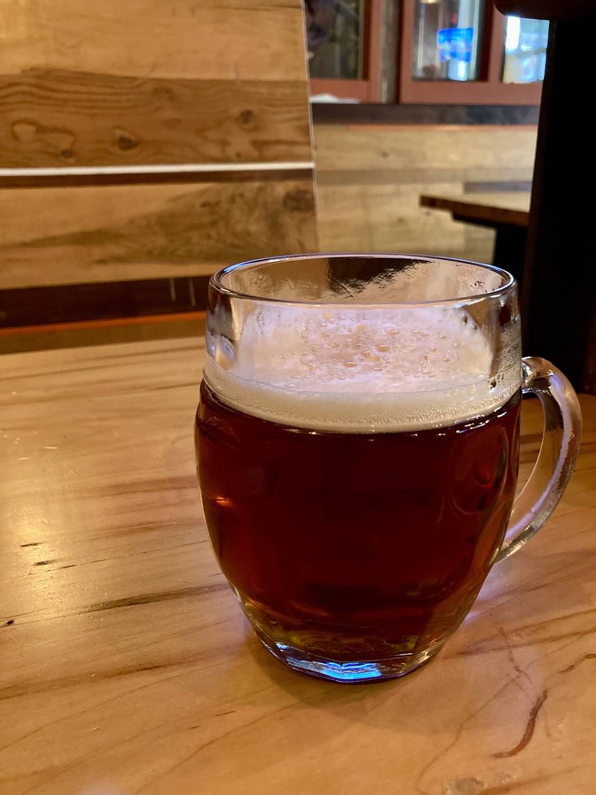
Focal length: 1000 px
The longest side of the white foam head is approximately 0.09 m.
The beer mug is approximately 0.13 m in width.
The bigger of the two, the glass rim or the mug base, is the glass rim.
